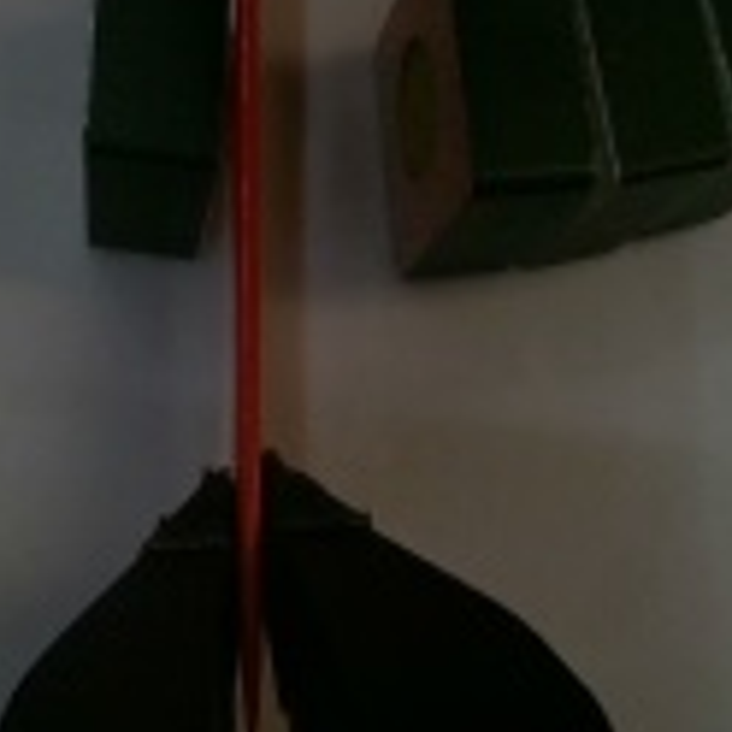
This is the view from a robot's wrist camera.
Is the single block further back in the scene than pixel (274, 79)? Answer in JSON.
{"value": false}
